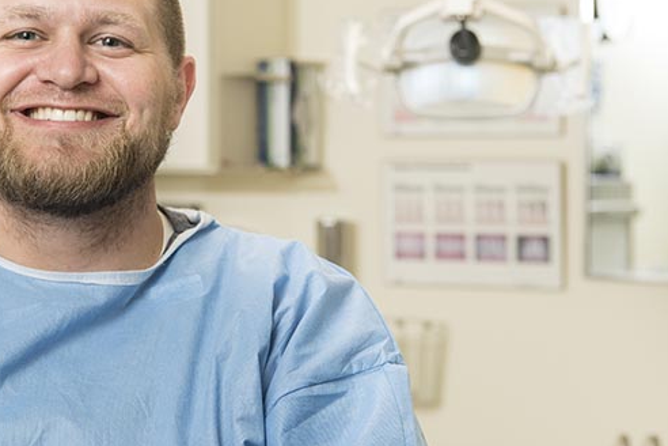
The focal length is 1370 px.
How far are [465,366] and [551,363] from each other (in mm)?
211

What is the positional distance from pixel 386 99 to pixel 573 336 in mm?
725

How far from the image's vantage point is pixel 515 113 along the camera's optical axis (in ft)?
7.44

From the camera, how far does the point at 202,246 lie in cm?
137

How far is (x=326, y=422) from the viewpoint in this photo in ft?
4.12

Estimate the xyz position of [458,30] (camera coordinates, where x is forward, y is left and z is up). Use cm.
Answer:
(215, -19, 30)

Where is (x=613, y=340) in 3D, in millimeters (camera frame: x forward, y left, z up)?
(3226, -639, -270)

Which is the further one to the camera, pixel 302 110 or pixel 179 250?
pixel 302 110

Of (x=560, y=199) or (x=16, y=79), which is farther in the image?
(x=560, y=199)

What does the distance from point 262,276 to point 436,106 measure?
3.23 ft

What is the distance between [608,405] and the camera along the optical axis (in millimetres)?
3231

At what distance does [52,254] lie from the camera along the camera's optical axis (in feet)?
4.29

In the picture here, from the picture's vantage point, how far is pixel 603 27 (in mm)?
2977

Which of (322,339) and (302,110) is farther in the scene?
(302,110)

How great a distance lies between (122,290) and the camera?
1296 millimetres

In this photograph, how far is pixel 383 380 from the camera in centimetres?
129

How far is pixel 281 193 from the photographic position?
3.47 meters

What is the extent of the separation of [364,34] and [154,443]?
1.50 metres

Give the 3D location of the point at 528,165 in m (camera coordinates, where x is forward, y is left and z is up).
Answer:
(3.28, -0.46, 0.14)

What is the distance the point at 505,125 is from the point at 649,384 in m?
0.68

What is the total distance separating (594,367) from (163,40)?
84.9 inches
